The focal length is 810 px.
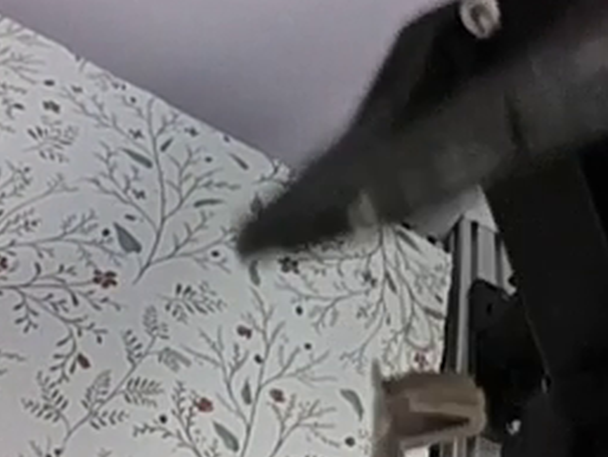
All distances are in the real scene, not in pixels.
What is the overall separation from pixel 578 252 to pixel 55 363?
15.85 inches

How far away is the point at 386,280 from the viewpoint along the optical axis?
695 millimetres

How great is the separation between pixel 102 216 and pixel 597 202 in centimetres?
51.4

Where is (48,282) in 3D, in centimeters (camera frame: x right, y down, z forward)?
(-17.0, 3.6, 51.8)

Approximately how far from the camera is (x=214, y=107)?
2.714 ft

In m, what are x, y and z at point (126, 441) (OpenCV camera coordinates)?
(-0.103, 0.122, 0.448)

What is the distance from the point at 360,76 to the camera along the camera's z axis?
0.780 metres

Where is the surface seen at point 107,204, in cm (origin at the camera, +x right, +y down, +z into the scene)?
(-15.1, -1.8, 60.8)

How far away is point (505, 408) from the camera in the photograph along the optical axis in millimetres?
602

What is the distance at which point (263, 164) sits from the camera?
29.92 inches

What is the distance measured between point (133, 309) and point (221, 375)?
0.245ft

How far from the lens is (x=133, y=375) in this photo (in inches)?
19.37

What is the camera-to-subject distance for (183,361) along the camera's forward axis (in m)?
0.518

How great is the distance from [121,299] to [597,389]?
0.447 m

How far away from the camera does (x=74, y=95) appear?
706 millimetres

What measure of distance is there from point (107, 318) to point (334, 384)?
16.5cm

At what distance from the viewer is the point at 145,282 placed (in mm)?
561
